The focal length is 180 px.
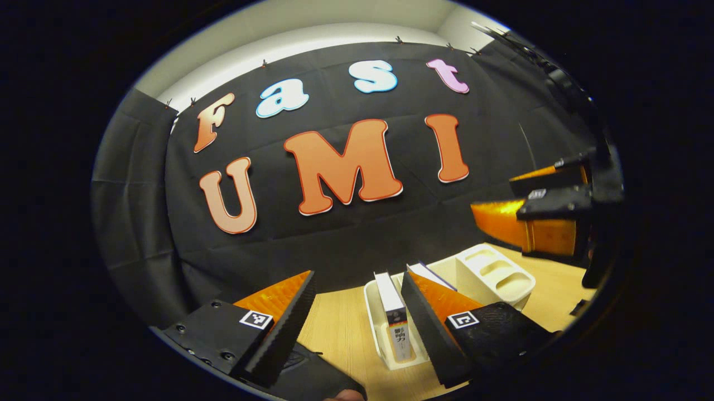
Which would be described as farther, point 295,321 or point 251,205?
point 251,205

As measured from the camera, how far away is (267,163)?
48.5 cm

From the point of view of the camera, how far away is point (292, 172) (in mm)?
491

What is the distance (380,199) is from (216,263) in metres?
0.714

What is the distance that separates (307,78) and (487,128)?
67.8 cm

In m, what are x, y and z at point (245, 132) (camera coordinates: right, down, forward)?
(-0.365, -0.270, 0.469)

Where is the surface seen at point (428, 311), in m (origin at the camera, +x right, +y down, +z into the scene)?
(0.041, 0.068, 0.077)

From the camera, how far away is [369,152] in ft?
1.586

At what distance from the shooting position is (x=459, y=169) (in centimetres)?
50.4

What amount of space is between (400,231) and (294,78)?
2.268 ft

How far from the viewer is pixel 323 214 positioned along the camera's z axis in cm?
50.9

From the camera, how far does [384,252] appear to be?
536 millimetres

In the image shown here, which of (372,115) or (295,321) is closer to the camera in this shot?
(295,321)

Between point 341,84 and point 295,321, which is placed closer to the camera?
point 295,321

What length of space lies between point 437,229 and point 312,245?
403mm

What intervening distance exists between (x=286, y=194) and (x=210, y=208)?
13.08 inches

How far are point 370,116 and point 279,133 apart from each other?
281 mm

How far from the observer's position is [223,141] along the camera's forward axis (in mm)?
469

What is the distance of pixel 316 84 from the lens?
0.453 metres

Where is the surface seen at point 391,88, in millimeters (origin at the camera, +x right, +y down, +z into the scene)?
(116, -424, 457)

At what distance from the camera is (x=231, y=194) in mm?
496
